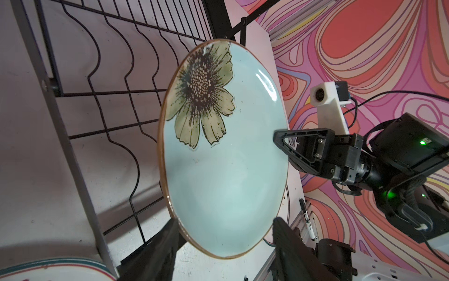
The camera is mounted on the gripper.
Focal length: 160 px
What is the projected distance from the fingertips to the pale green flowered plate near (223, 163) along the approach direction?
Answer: 70 mm.
